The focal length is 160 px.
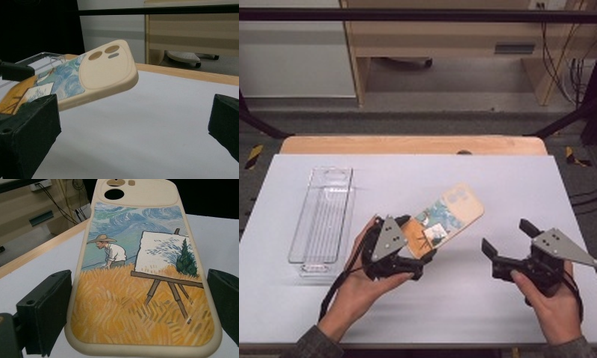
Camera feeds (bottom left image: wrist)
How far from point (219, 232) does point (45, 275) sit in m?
0.37

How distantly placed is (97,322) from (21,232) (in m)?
1.50

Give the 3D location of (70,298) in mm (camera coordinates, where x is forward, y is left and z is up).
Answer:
(84, 25, -15)

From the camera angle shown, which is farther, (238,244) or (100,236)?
(238,244)

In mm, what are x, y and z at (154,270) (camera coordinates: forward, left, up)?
(89, -19, -1)

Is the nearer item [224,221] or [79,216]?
[224,221]

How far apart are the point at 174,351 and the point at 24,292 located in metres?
0.30

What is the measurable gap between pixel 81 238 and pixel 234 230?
350 millimetres

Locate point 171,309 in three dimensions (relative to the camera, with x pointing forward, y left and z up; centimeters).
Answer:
(7.8, -2.5, -2.0)

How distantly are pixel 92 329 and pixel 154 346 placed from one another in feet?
0.09

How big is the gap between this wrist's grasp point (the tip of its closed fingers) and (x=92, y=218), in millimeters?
55

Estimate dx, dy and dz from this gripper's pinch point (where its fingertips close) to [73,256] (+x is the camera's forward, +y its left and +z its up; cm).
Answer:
(24.9, 11.3, 3.5)

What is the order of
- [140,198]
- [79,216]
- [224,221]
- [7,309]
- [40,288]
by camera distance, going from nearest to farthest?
1. [40,288]
2. [140,198]
3. [7,309]
4. [224,221]
5. [79,216]

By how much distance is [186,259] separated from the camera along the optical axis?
9.2 centimetres

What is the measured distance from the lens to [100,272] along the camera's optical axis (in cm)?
9.0

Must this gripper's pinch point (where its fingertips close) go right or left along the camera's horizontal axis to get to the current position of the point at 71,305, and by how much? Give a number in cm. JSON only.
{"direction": "left", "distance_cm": 3.5}

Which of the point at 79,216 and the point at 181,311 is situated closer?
the point at 181,311

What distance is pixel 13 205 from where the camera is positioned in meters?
1.20

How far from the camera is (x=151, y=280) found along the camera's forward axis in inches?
3.37

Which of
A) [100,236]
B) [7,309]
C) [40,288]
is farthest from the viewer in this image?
[7,309]

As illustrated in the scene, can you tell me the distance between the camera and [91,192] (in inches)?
54.34

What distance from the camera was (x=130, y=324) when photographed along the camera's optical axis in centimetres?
7.5

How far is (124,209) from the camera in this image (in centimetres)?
12.6

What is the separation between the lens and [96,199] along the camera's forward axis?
0.451ft

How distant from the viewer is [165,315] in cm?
7.6

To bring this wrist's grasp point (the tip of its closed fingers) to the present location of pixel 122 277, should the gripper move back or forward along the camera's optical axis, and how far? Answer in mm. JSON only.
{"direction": "back", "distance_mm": 26}

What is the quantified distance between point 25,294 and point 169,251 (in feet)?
0.93
